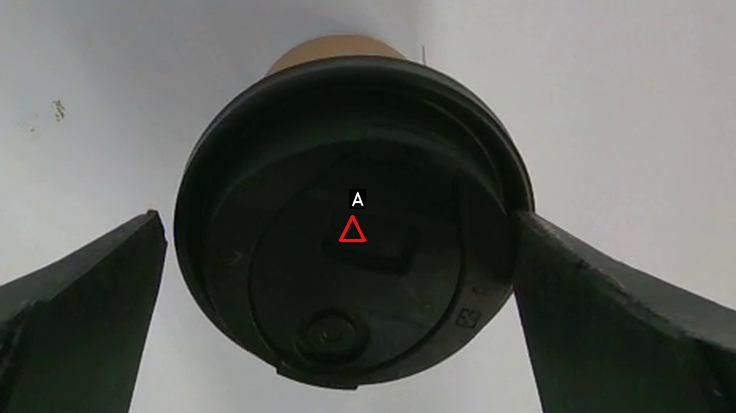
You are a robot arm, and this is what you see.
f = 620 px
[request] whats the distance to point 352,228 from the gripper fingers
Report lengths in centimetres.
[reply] Roughly 1.8 cm
